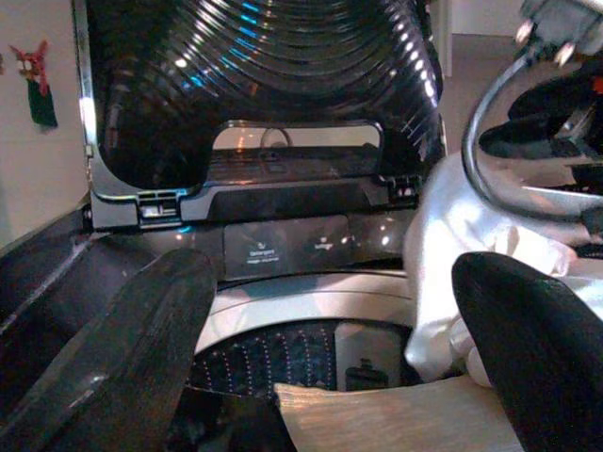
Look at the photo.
What's the length of the vector from the control panel at pixel x=287, y=250 to the raised lid at pixel x=255, y=66?
Estimated: 220 mm.

I need to know which is nearer the camera, the raised lid at pixel x=255, y=66 or the control panel at pixel x=287, y=250.
The raised lid is in front.

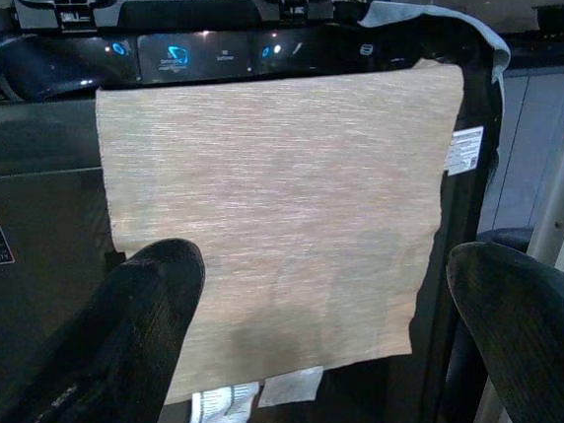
What's the length of the vector from the control panel at pixel x=200, y=50 to the point at x=262, y=38?
Estimated: 99 mm.

I need to know which is nearer the camera, the point at x=562, y=333 or the point at x=69, y=14.
The point at x=562, y=333 is in front.

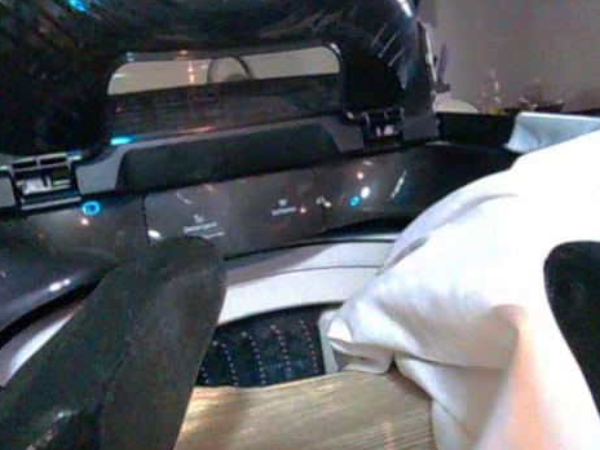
What's the length of the vector from the point at x=246, y=31 to the point at x=310, y=267?
Estimated: 269 mm.

I need to know which is nearer the camera, the point at x=71, y=212 or the point at x=310, y=267.
The point at x=71, y=212 is in front.

